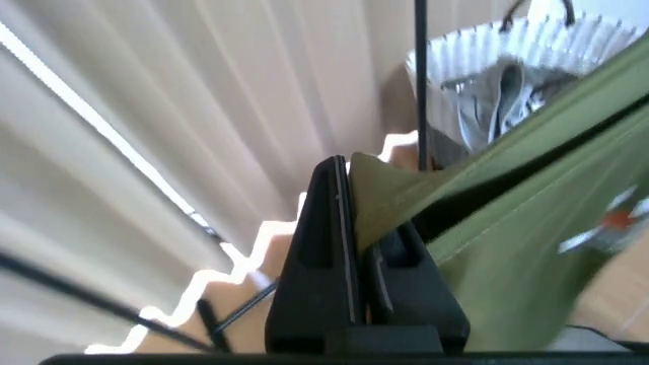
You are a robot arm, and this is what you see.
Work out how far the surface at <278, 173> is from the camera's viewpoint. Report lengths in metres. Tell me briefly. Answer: Looks like 0.952 metres.
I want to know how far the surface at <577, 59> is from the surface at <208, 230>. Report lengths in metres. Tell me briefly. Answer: Somewhere around 1.046 metres.
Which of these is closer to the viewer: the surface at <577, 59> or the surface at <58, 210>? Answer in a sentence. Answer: The surface at <58, 210> is in front.
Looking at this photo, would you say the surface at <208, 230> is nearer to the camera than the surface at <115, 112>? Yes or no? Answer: no
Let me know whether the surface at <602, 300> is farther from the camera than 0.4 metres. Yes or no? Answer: yes
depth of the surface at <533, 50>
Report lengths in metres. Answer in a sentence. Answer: It's about 0.844 metres away.
